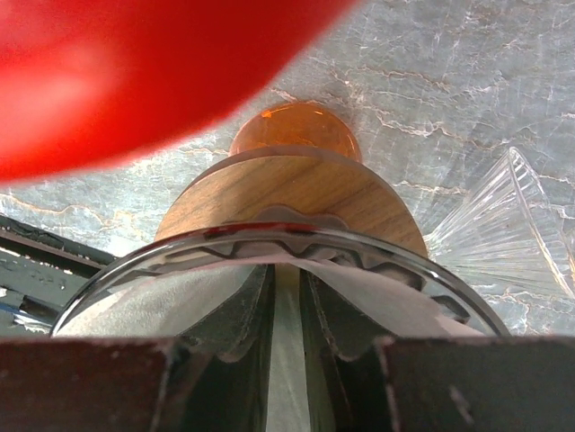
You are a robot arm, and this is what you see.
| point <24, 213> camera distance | 0.293 m |
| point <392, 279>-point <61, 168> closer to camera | Point <392, 279> |
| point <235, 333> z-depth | 0.076 m |
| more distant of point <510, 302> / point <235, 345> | Point <510, 302> |
